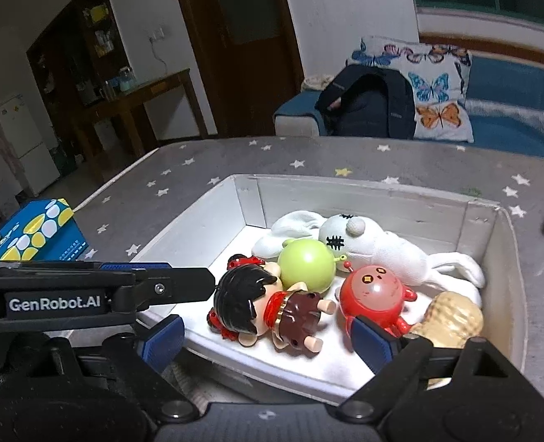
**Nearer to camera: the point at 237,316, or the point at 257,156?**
The point at 237,316.

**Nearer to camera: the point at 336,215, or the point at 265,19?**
The point at 336,215.

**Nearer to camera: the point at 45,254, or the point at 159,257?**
The point at 159,257.

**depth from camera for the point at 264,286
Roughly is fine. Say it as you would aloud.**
Twenty-two centimetres.

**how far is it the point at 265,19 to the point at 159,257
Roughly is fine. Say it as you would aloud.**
Two hundred twenty-six centimetres.

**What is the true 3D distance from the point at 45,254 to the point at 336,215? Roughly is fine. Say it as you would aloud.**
Forty centimetres.

